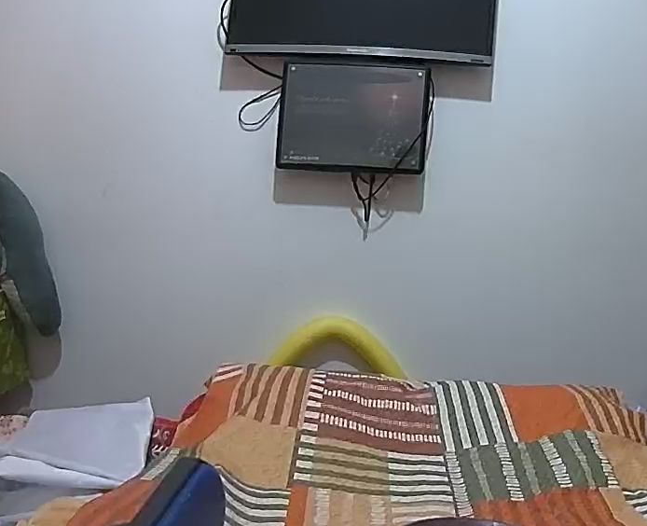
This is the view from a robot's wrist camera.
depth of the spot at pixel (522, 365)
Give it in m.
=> 1.60
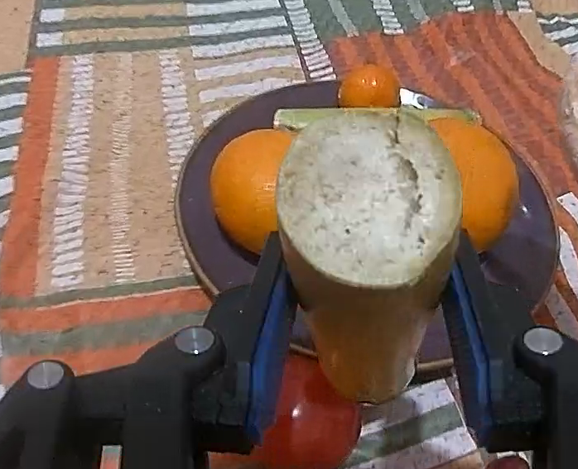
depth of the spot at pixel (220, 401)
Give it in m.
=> 0.08
